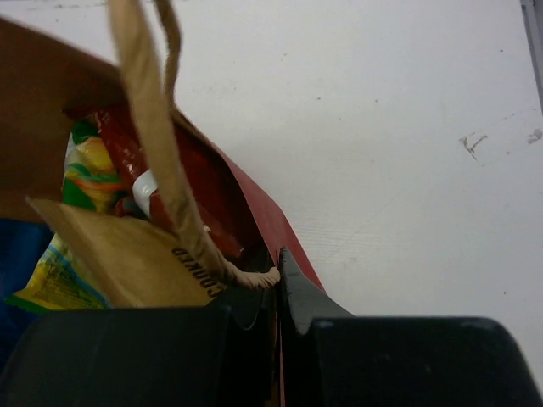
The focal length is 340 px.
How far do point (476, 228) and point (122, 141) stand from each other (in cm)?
38.4

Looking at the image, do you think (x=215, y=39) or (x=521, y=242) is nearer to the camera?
(x=521, y=242)

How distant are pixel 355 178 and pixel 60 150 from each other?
30.8 centimetres

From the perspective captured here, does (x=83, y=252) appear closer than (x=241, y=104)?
Yes

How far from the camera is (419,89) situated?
0.437 m

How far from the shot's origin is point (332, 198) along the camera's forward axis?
1.342 feet

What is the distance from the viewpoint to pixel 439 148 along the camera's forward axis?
16.38 inches

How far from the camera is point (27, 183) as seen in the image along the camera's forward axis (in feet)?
0.748

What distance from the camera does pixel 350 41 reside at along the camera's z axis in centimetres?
46.0

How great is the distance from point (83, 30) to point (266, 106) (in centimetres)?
30.8

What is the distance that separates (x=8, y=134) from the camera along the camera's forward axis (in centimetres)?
19.9

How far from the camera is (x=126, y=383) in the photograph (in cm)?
3.0

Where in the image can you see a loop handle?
(153, 127)

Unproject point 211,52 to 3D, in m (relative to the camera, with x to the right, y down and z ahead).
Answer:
(-0.094, -0.221, 0.470)

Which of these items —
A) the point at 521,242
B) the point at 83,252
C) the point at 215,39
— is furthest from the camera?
the point at 215,39

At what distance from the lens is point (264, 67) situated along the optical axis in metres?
0.459

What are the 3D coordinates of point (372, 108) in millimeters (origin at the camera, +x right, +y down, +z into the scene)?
(123, -132, 435)

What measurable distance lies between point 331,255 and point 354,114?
187 millimetres
